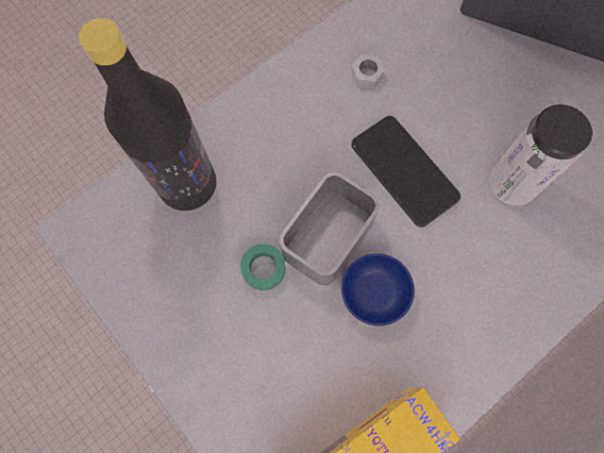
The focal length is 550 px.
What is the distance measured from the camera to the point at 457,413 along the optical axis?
0.616 metres

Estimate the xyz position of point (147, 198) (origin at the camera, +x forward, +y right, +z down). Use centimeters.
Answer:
(69.9, -19.5, -3.5)

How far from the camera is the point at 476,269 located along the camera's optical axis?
664 millimetres

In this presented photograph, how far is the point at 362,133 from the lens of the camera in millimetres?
711

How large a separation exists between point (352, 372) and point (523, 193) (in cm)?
28.9

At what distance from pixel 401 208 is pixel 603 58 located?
35.2 centimetres

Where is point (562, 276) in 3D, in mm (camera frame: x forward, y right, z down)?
(659, 315, 61)

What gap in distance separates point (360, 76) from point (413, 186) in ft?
0.533

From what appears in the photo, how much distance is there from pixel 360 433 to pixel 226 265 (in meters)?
0.256

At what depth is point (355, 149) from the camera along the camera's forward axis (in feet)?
2.316

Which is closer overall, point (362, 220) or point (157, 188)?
point (157, 188)

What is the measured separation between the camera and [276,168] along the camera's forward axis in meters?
0.708

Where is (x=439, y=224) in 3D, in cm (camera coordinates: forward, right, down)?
(68.2, 17.1, -0.3)

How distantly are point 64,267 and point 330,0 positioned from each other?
1376mm

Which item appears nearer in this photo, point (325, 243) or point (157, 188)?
point (157, 188)

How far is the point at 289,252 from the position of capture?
61.4cm

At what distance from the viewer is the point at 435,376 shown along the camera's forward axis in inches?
24.74

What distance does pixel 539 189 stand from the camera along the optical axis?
24.73 inches

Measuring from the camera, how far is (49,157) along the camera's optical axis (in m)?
1.608

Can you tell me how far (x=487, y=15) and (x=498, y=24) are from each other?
23mm
